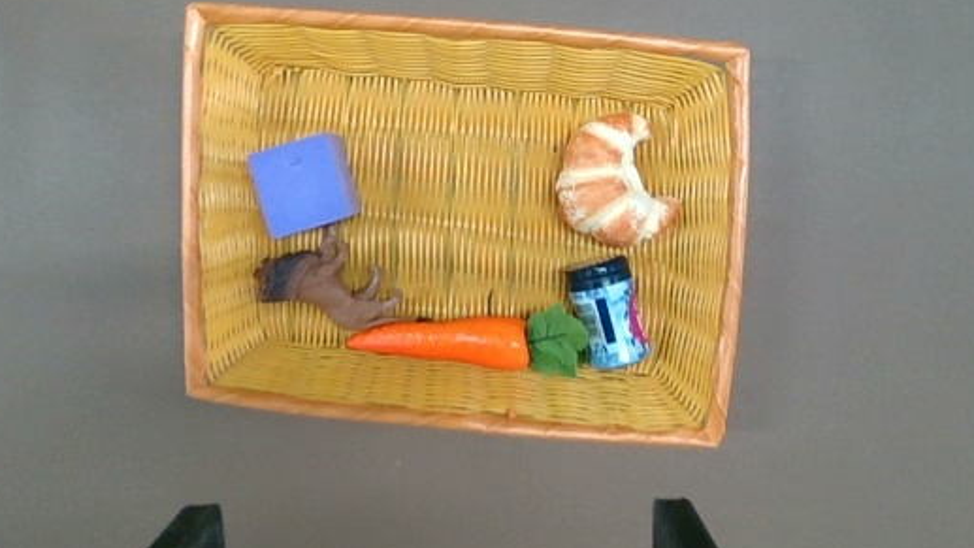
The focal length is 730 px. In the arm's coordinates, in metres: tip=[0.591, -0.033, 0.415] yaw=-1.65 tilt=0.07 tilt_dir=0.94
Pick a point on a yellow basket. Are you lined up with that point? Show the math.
Yellow basket: at (449, 27)
Where the gripper would land: (501, 279)
Offset right in the picture ≈ -0.030 m
Offset up in the picture ≈ 0.181 m
Picture right, in the arm's axes = (cos(yaw), sin(yaw)) = (cos(-1.65), sin(-1.65)) = (-0.079, -0.997)
Picture up, in the arm's axes = (-sin(yaw), cos(yaw)) = (0.997, -0.079)
Move = offset right · picture right + offset up · picture up = -0.030 · (-0.079, -0.997) + 0.181 · (0.997, -0.079) = (0.183, 0.016) m
Goal = tip + move = (0.591, -0.033) + (0.183, 0.016) = (0.774, -0.017) m
Distance to move = √(0.183² + 0.016²) = 0.184 m
Lined up (within 0.02 m)? 0.184 ≥ 0.02, so no
